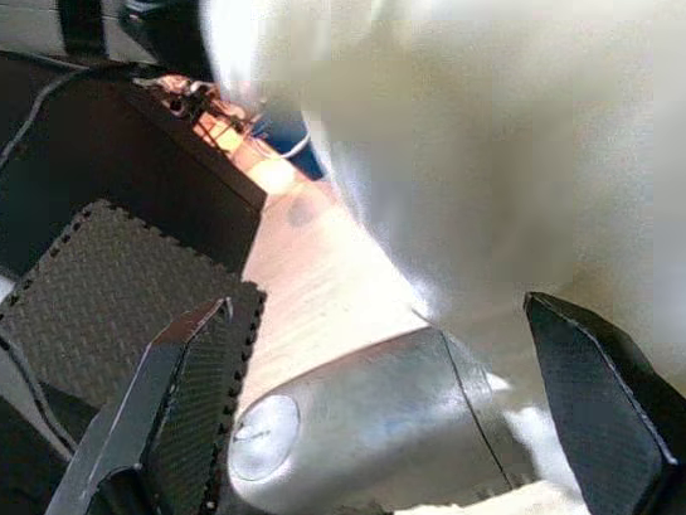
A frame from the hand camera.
Between point column 677, row 465 and point column 217, row 397, how much farther out is the latter? Round it. About 3 centimetres.
Between point column 164, row 424 and point column 475, row 471, how much farther out is the latter? Round it. About 20 centimetres.
Between point column 98, row 59 and point column 258, row 482, how much farther out is the latter? Round it. About 7 centimetres.
How far is point column 677, row 465 away from point column 98, row 59? Round it. About 24 centimetres.
Taking 4 centimetres as the threshold, is point column 573, row 399 beyond it from the camera? Write 1 for yes and 0 for no. 1
